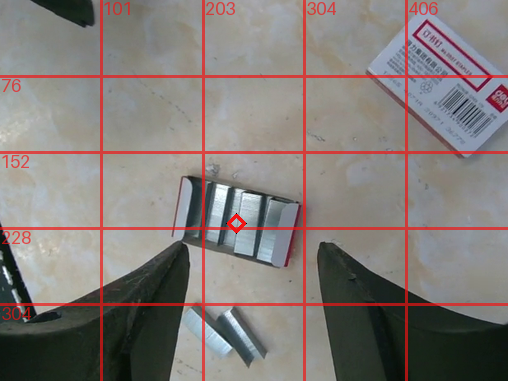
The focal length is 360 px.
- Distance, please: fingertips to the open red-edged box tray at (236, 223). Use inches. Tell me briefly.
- Estimated at 2.5 inches.
